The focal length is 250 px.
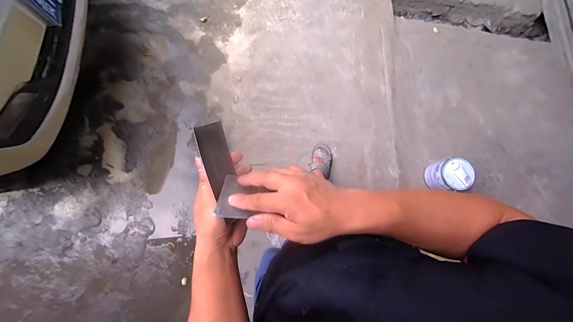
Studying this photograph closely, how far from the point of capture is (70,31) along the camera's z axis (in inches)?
43.41

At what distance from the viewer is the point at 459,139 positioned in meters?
1.540

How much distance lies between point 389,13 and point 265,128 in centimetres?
112.5

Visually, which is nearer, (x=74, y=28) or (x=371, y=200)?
(x=371, y=200)

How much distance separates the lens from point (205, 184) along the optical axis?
12.20 inches

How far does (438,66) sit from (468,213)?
1.623 meters

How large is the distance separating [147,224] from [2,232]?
0.775 meters

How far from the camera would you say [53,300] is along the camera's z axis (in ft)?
4.248

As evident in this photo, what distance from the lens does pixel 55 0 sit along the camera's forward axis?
3.155 ft

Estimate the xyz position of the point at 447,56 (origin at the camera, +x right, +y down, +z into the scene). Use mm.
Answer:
(1056, -685, 1621)

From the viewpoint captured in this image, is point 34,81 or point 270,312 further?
point 34,81

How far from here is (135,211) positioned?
139.8cm

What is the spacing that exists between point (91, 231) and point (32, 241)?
0.310 m

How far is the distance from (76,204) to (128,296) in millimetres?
597

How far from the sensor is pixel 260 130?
153.1 cm

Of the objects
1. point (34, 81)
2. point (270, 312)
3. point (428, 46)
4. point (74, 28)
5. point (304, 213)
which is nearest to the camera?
point (304, 213)

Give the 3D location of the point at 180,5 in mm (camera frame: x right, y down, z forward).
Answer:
(-718, -1055, 1685)

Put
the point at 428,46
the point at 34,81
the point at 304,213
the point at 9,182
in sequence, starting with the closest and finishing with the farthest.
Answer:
the point at 304,213
the point at 34,81
the point at 9,182
the point at 428,46

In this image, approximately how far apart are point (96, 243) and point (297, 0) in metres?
1.943

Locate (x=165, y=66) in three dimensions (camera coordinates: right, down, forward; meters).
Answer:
(-0.783, -0.613, 1.608)

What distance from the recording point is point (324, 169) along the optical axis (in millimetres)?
1307

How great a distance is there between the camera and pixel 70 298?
4.303ft

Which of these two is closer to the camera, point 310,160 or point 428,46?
point 310,160
